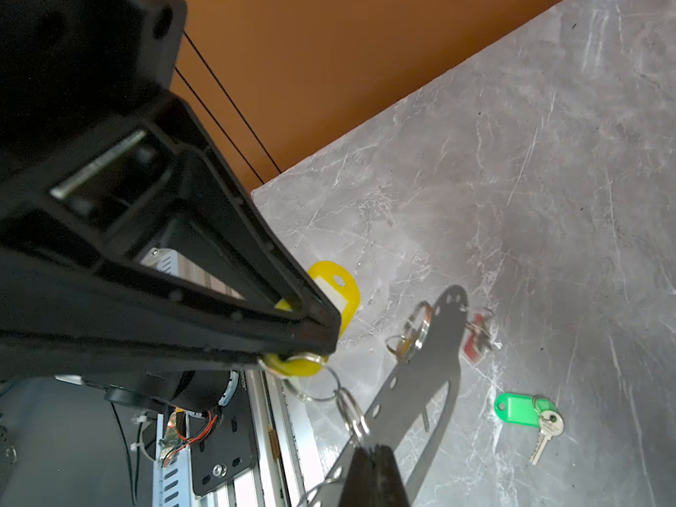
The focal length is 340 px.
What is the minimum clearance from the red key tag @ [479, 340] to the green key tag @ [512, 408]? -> 35 mm
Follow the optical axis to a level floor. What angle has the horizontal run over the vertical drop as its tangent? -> 42°
